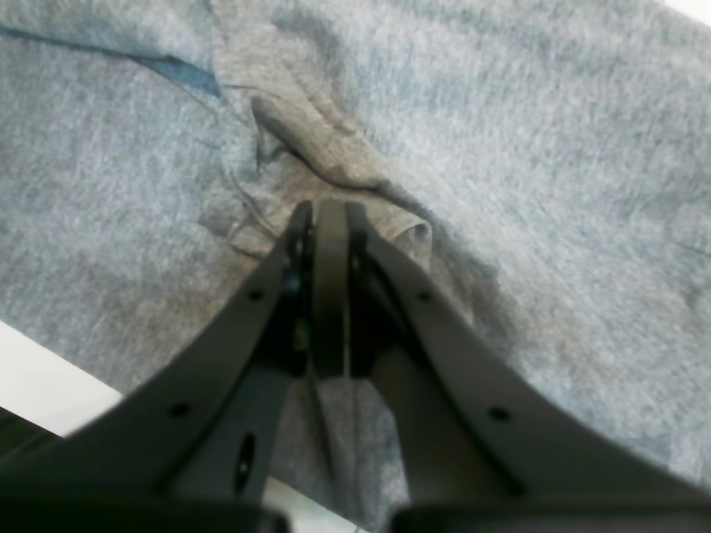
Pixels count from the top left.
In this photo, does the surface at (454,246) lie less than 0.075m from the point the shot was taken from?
Nope

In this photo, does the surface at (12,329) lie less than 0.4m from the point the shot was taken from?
Yep

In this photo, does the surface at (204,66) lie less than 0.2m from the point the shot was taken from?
Yep

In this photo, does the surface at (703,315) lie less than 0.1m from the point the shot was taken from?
Nope

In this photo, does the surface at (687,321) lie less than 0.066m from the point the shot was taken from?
Nope

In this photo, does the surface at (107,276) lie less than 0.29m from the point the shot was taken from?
Yep

